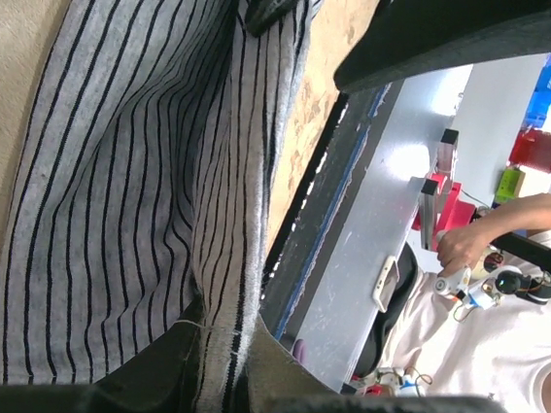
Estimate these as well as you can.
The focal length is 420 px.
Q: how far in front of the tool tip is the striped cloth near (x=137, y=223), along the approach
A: 1.9 cm
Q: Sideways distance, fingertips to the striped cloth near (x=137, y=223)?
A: left: 3.1 cm
